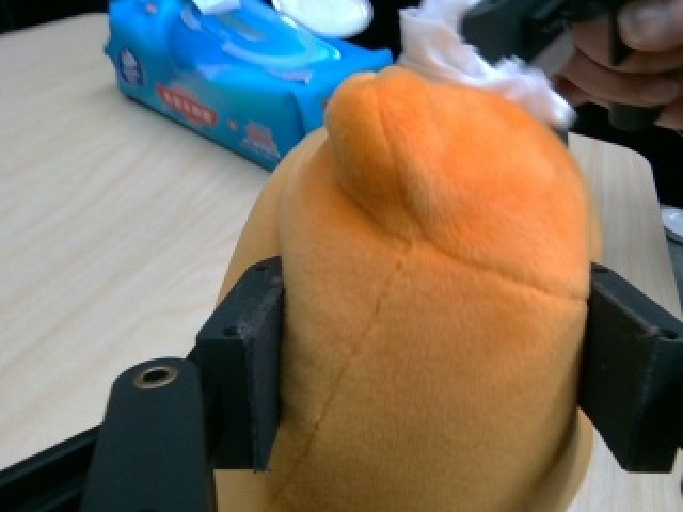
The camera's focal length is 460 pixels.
### What's the camera depth reading for the spot at column 406, row 112 (centimetres)?
Roughly 7.7 cm from the viewpoint.

### Can you tell how far the spot at column 528, row 483 is from the camera (centimetres)?
Approximately 7.8 cm.

### Compute the depth of the plush toy located at column 434, row 321 in camera coordinates. Give it in centimetres.
Estimated at 7.3 cm.

### Let me know the depth of the spot at column 664, row 65. Give it in centimetres.
It's about 17.7 cm away.

